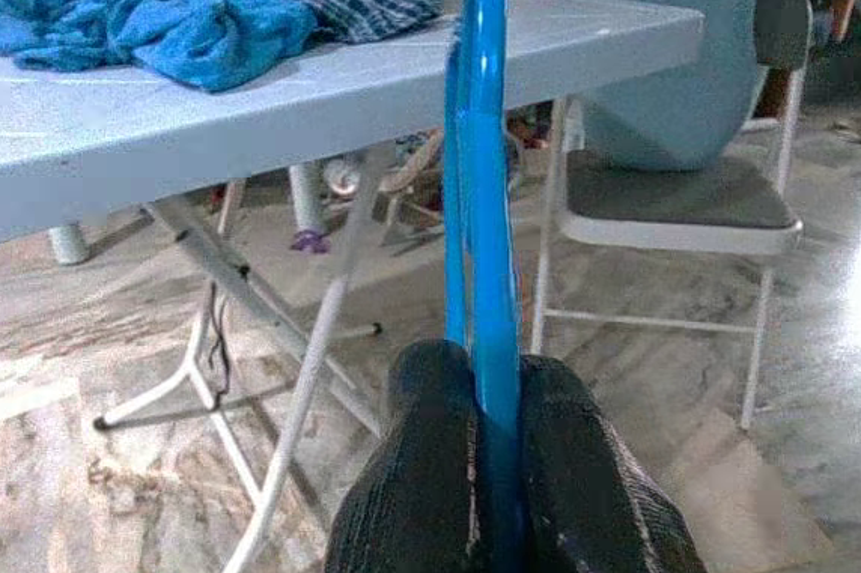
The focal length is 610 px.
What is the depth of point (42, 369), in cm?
127.9
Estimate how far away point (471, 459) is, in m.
0.067
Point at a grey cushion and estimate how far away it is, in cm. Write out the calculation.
Location: (726, 194)
Endpoints: (568, 182), (777, 194)
Size in the image = sqrt((777 - 568)^2 + (194 - 182)^2) = 209 px
True size: about 35.3 cm
Depth = focal length * true size / size in the image = 610 * 35.3 / 209 = 103.0 cm
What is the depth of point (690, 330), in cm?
137.4
